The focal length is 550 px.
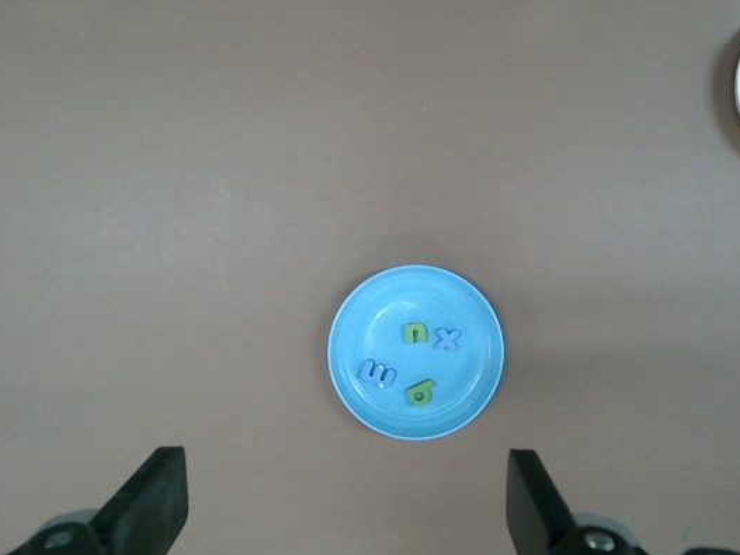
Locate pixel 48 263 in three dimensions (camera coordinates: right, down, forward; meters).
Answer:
(-0.376, -0.016, 0.640)

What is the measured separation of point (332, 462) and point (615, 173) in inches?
18.95

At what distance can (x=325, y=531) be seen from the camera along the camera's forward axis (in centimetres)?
64.9

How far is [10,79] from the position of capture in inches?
24.98

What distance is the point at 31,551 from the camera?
10.3cm

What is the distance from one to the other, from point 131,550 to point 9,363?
643mm

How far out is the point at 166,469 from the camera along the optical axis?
0.138 metres

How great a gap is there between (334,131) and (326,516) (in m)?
0.455

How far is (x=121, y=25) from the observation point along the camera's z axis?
2.077ft

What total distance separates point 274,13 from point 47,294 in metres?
0.423

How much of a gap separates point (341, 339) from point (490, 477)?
243mm

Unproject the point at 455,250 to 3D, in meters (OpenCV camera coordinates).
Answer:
(0.101, -0.031, 0.641)

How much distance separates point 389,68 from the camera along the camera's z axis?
0.635m

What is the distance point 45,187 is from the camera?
25.11 inches

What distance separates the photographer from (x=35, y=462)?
25.47 inches

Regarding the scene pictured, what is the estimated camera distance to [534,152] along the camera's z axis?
63.8 cm

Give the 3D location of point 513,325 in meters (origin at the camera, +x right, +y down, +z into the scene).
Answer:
(0.170, 0.057, 0.642)

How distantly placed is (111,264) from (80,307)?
62 millimetres
